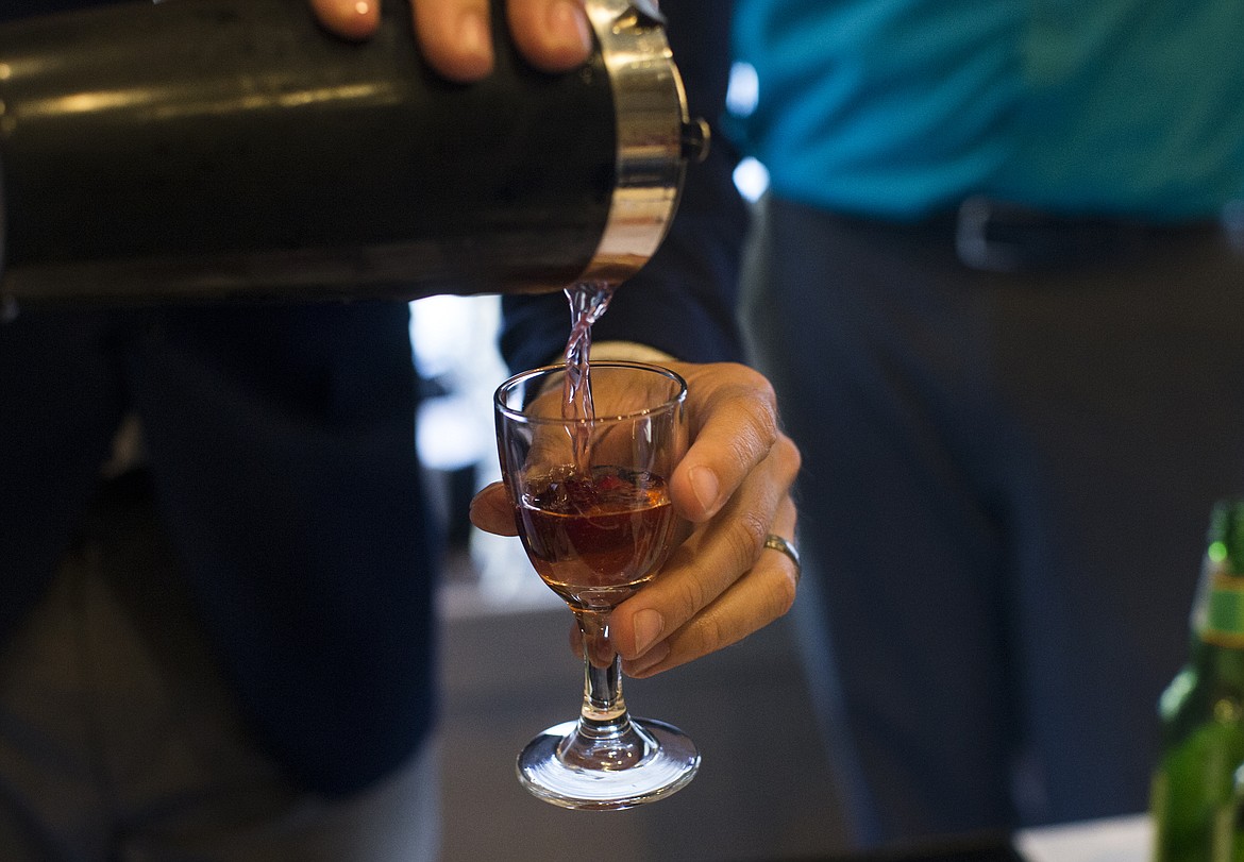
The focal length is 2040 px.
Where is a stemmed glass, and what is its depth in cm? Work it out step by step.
Position in the image: (599, 560)
Endpoints: (591, 366), (609, 806)
Span in pixels = √((609 - 591)² + (806 - 366)²) = 440 px
Real span ≈ 12.8 cm
Distance = focal length × real span / span in pixels = 2040 × 12.8 / 440 = 59.3 cm
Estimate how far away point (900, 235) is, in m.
1.22
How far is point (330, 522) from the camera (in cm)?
81.6
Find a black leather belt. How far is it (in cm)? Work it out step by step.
Position in the image: (1044, 236)
Endpoints: (954, 236), (1215, 226)
Span in pixels = √((1215 - 954)² + (236 - 226)²) = 261 px
Real span ≈ 15.0 cm
Distance = focal length × real span / span in pixels = 2040 × 15.0 / 261 = 117.2 cm
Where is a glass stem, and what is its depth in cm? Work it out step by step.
Position in the image: (604, 708)
Endpoints: (593, 611), (608, 770)
Span in pixels = √((608 - 593)² + (770 - 611)²) = 160 px
Real span ≈ 4.6 cm
Distance = focal length × real span / span in pixels = 2040 × 4.6 / 160 = 58.6 cm
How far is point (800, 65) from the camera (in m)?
1.21
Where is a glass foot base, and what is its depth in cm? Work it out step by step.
Position in the image: (605, 779)
Endpoints: (519, 776), (698, 762)
Span in pixels = √((698 - 519)² + (776 - 762)²) = 180 px
Real span ≈ 5.0 cm
Distance = focal length × real span / span in pixels = 2040 × 5.0 / 180 = 56.7 cm
